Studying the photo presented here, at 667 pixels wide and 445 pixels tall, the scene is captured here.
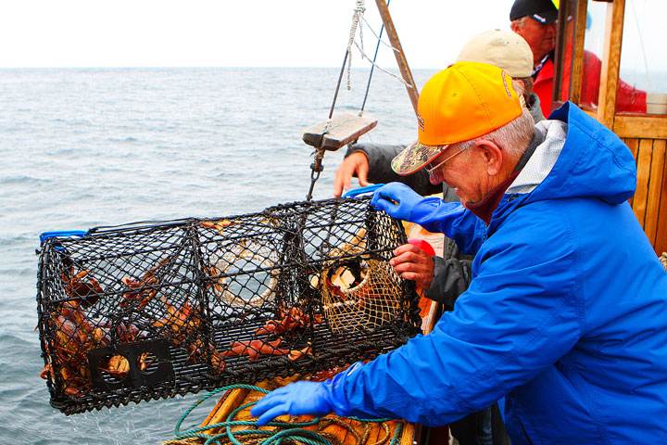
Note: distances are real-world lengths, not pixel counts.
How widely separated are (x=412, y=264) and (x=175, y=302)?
104 cm

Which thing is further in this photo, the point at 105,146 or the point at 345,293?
the point at 105,146

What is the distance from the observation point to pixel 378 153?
2971 millimetres

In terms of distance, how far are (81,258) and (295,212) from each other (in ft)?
3.24

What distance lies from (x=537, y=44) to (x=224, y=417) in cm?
384

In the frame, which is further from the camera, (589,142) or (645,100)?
(645,100)

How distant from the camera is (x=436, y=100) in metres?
1.46

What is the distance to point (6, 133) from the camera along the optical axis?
2422cm

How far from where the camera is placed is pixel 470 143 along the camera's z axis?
1.44 meters

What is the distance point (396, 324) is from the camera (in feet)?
7.38

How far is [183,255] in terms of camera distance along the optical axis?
2283mm

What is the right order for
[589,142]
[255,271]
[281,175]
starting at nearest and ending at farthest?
1. [589,142]
2. [255,271]
3. [281,175]

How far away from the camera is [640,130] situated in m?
3.43

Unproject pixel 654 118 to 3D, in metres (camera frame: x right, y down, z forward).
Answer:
(2.10, -0.68, 3.39)

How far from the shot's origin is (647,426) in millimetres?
1328

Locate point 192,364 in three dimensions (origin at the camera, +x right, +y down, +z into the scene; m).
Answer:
(-0.59, 0.59, 2.14)

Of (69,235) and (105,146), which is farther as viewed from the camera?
(105,146)

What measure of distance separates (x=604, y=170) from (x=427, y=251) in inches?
48.8

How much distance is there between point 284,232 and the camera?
2254 millimetres

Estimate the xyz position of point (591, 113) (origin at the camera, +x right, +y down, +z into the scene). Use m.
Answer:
(1.91, -0.80, 3.83)

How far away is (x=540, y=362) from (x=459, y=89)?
2.46 ft

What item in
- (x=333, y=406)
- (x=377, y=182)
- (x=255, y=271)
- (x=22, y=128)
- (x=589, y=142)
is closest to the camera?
(x=589, y=142)

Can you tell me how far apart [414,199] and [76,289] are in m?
1.48
